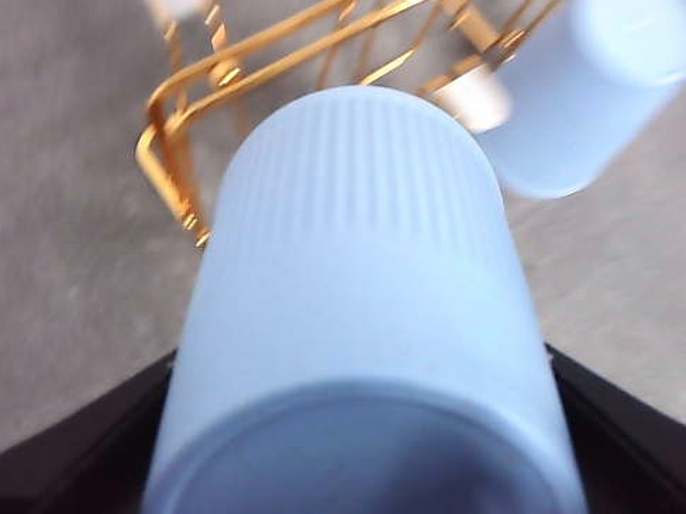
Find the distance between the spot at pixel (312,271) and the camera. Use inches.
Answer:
approximately 3.5 inches
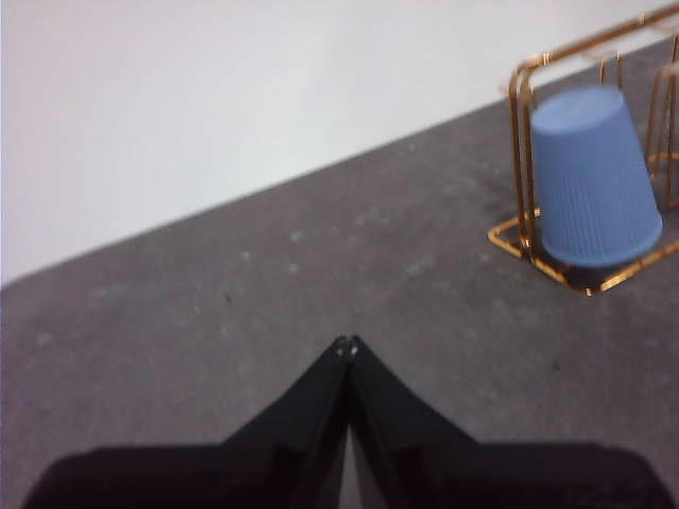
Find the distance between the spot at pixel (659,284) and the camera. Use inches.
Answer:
approximately 14.4 inches
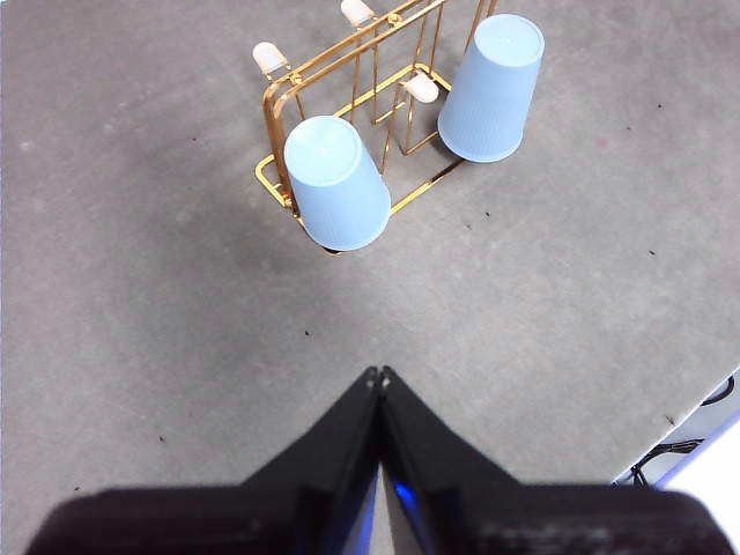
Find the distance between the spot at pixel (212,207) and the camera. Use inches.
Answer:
approximately 20.5 inches
